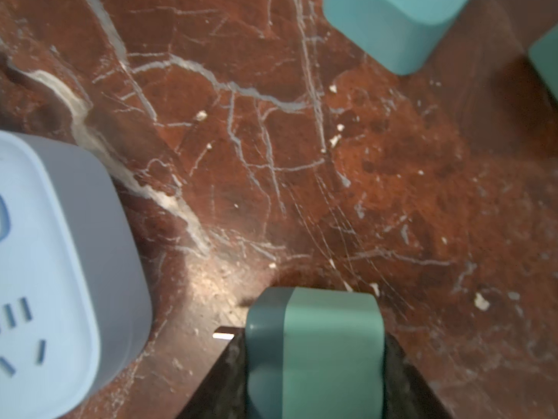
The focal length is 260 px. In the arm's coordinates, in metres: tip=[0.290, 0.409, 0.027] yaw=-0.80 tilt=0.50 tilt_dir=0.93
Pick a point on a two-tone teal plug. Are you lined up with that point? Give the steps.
Two-tone teal plug: at (330, 347)
Where the gripper would land: (306, 344)
Gap right in the picture ≈ 0.008 m
Gap up in the picture ≈ 0.004 m
Picture right, in the arm's axes = (cos(yaw), sin(yaw)) = (cos(-0.80), sin(-0.80)) = (0.697, -0.717)
Picture up, in the arm's axes = (-sin(yaw), cos(yaw)) = (0.717, 0.697)
Move = gap right · picture right + gap up · picture up = 0.008 · (0.697, -0.717) + 0.004 · (0.717, 0.697) = (0.008, -0.003) m
Target = tip + move = (0.290, 0.409) + (0.008, -0.003) = (0.298, 0.406) m
Distance to move = √(0.008² + (-0.003)²) = 0.009 m
Lined up (within 0.02 m)? 0.009 < 0.02, so yes
